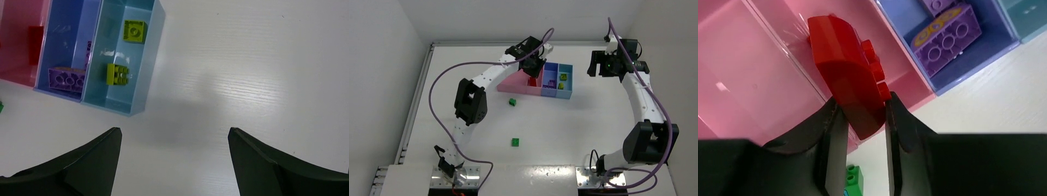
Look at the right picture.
In the photo, does the wide pink bin at 723,56 appear to the left of the hand? (Y/N)
Y
In the direction the gripper is pointing, how far off is the wide pink bin at 723,56?
about 85 mm
Distance from the end of the fingers to the red lego at 854,82, please.
about 45 mm
